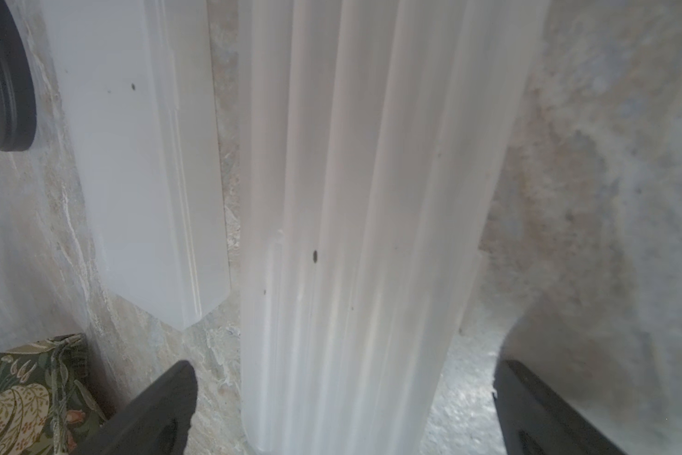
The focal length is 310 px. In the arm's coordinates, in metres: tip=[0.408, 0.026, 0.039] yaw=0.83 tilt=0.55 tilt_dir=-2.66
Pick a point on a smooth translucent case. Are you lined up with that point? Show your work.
Smooth translucent case: pixel (121, 95)
Spot straight below the gripper: (376, 328)
Error right in the image ≈ -0.115 m
Error up in the image ≈ 0.075 m
Image right, in the arm's axes = (cos(yaw), sin(yaw)) = (cos(0.83), sin(0.83)) = (0.675, 0.738)
Image up, in the arm's axes = (-sin(yaw), cos(yaw)) = (-0.738, 0.675)
Move = error right × image right + error up × image up = -0.115 × (0.675, 0.738) + 0.075 × (-0.738, 0.675) = (-0.133, -0.034) m
New position = tip + move = (0.408, 0.026) + (-0.133, -0.034) = (0.275, -0.008) m
Distance to move = √((-0.133)² + (-0.034)²) = 0.137 m
Lined up (within 0.02 m)? 0.137 ≥ 0.02, so no
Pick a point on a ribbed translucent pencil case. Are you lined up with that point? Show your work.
Ribbed translucent pencil case: pixel (370, 142)
Spot straight below the gripper: (376, 328)
Error right in the image ≈ -0.005 m
Error up in the image ≈ 0.062 m
Image right, in the arm's axes = (cos(yaw), sin(yaw)) = (cos(0.83), sin(0.83)) = (0.675, 0.738)
Image up, in the arm's axes = (-sin(yaw), cos(yaw)) = (-0.738, 0.675)
Move = error right × image right + error up × image up = -0.005 × (0.675, 0.738) + 0.062 × (-0.738, 0.675) = (-0.049, 0.038) m
New position = tip + move = (0.408, 0.026) + (-0.049, 0.038) = (0.359, 0.064) m
Distance to move = √((-0.049)² + 0.038²) = 0.062 m
Lined up (within 0.02 m)? 0.062 ≥ 0.02, so no
